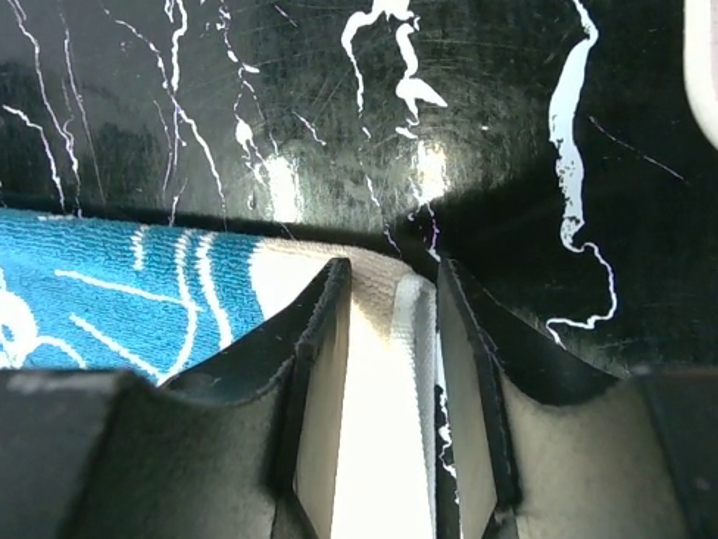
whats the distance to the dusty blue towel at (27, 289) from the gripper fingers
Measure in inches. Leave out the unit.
6.2
